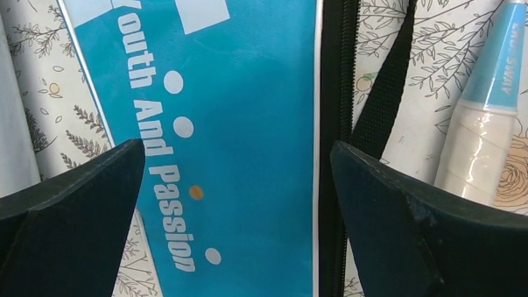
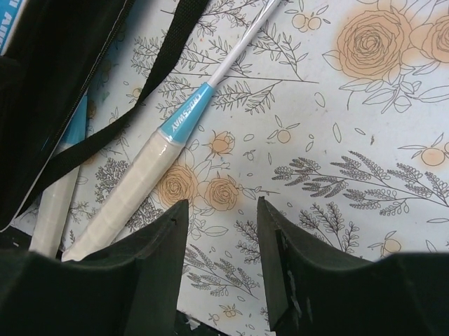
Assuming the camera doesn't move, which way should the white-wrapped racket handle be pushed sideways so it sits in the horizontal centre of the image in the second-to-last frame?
Left
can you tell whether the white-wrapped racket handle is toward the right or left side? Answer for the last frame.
Left
